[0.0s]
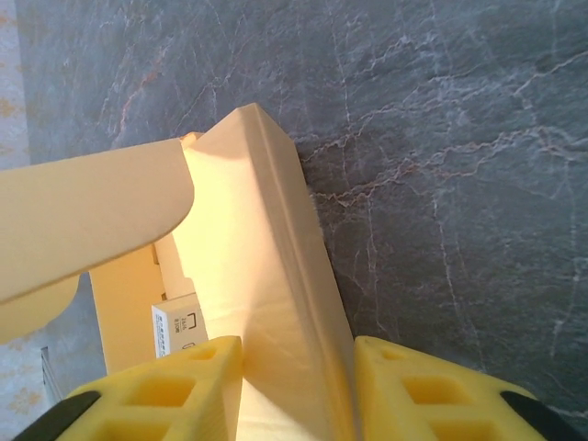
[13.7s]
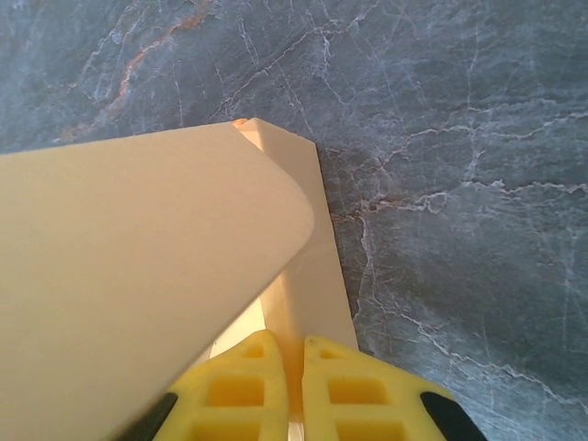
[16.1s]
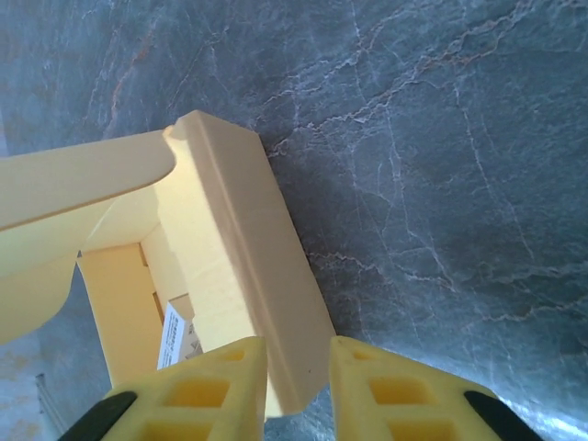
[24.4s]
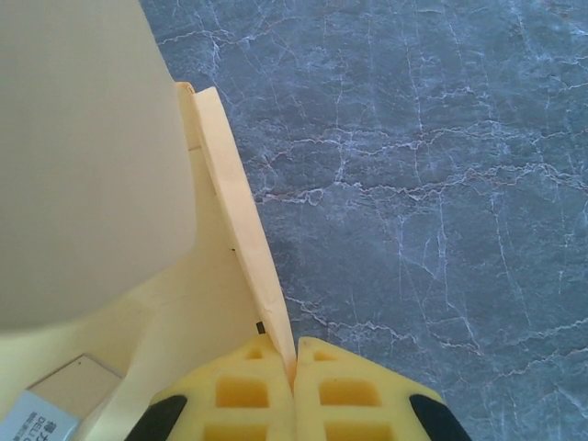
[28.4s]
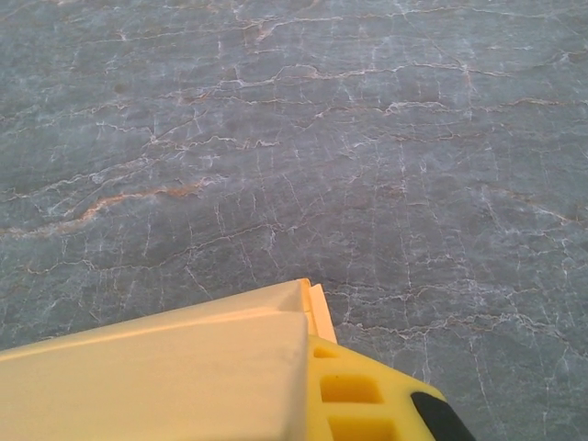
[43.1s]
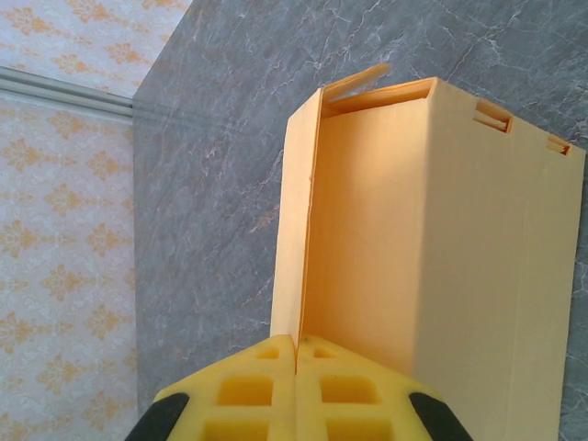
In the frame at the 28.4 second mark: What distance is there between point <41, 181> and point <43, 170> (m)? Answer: Roughly 0.01 meters in a straight line.
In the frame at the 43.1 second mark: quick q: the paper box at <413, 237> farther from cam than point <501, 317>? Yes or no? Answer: no
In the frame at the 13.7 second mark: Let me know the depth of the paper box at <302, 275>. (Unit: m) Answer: The depth is 0.10 meters.
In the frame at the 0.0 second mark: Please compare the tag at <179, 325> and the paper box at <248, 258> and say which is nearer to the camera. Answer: The paper box, it seems.
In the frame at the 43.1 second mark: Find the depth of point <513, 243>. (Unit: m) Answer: About 0.11 meters.
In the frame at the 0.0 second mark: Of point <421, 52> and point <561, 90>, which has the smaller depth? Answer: Point <561, 90>, it seems.
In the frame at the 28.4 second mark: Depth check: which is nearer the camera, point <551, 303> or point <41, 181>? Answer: Point <551, 303> is nearer.
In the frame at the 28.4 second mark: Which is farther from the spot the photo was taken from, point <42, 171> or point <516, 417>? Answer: My answer is point <42, 171>.
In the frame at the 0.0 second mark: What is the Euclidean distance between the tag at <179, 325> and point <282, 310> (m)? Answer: They're about 0.10 meters apart.
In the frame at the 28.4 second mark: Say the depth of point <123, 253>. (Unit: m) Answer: I'd estimate 0.22 meters.
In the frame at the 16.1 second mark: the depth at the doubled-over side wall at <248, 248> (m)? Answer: The camera is 0.12 meters from the doubled-over side wall at <248, 248>.
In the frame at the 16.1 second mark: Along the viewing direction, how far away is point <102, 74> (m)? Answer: 0.26 meters or so.
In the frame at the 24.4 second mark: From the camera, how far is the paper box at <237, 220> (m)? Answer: About 0.09 meters from the camera.
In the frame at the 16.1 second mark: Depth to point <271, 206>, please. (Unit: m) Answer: Close to 0.14 meters.
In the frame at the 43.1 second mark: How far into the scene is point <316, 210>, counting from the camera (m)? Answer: 0.10 meters or so.
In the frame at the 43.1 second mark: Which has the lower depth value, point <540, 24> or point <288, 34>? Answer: Point <540, 24>, by the look of it.
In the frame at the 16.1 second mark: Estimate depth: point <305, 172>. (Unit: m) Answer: Roughly 0.14 meters from the viewpoint.
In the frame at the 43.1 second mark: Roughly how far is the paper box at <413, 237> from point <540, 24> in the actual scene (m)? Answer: Around 0.13 meters, point to point.
